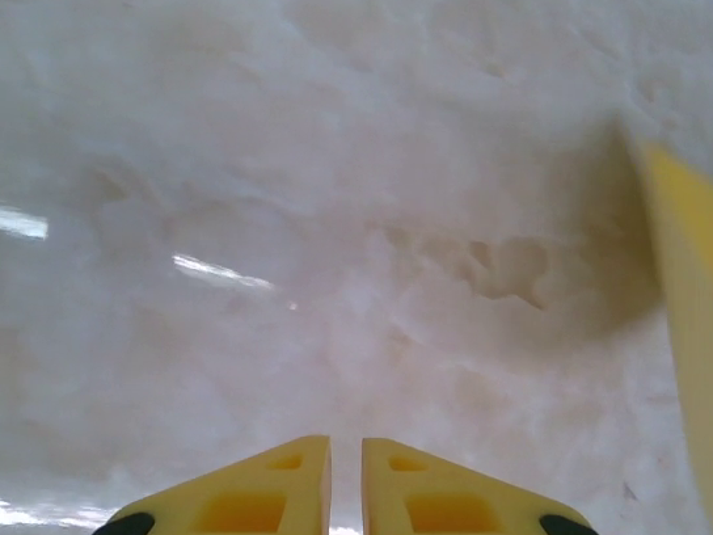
Of point (534, 500) and point (442, 397), nearest the camera position is point (534, 500).
Between point (4, 273) and point (215, 418), the one that lies farther from the camera is point (215, 418).
Depth comparison of point (549, 289) and the tabletop located at (325, 152): the farther is point (549, 289).
In this image, the depth of point (579, 181) is roughly 9 inches.
The z-distance from the camera to point (509, 176) is 8 inches.
